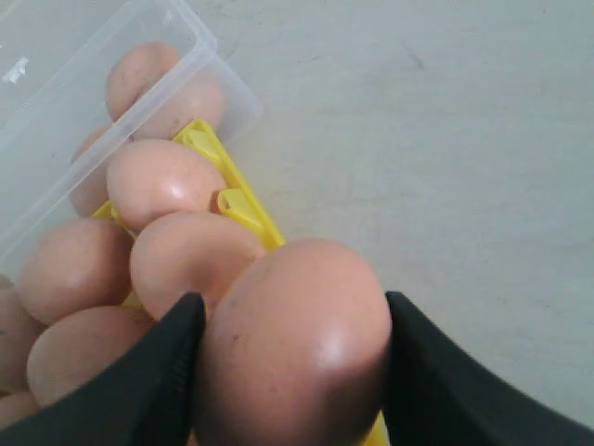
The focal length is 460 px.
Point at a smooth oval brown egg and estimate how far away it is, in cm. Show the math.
Pixel: (158, 178)
Endpoints: (110, 195), (211, 162)
Apparent size = √((211 − 110)² + (195 − 162)²) = 106 px
True size ≈ 4.1 cm
Distance = focal length × true size ÷ apparent size = 460 × 4.1 ÷ 106 = 17.8 cm
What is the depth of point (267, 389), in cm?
8.4
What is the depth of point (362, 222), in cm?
19.2
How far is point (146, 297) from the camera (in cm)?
14.7
